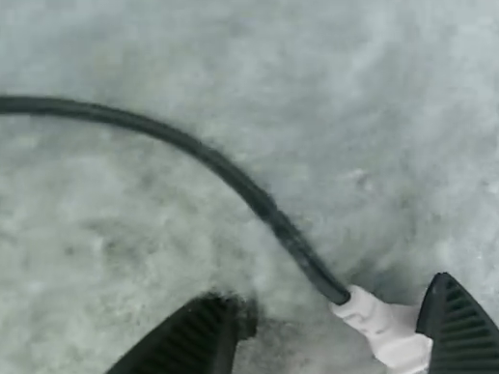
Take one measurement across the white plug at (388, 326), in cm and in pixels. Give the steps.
Real span ≈ 1.7 cm
Edge pixels: (369, 344), (411, 306)
Span in pixels = √((411 − 369)² + (344 − 306)²) = 57 px
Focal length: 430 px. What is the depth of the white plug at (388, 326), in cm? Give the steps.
Distance from the camera = focal length × real span ÷ span in pixels = 430 × 1.7 ÷ 57 = 12.8 cm
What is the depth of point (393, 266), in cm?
12.8
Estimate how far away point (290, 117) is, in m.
0.099
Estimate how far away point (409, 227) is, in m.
0.123
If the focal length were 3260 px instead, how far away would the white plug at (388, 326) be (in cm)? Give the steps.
Distance from the camera = focal length × real span ÷ span in pixels = 3260 × 1.7 ÷ 57 = 97.2 cm
